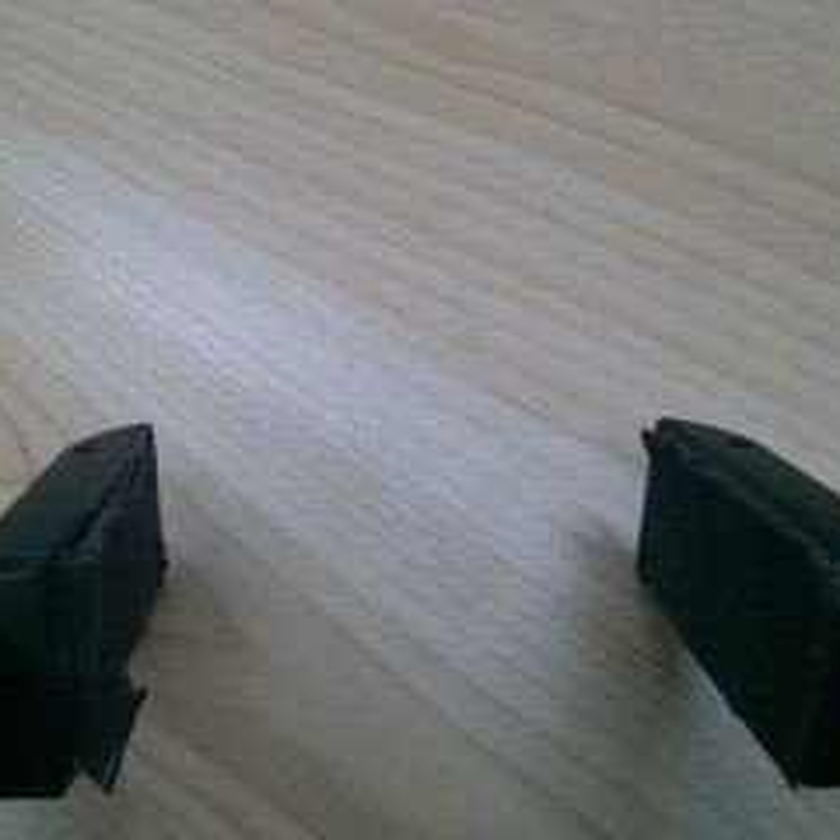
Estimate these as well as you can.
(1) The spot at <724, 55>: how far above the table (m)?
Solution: around 0.000m
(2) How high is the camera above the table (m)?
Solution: around 0.104m
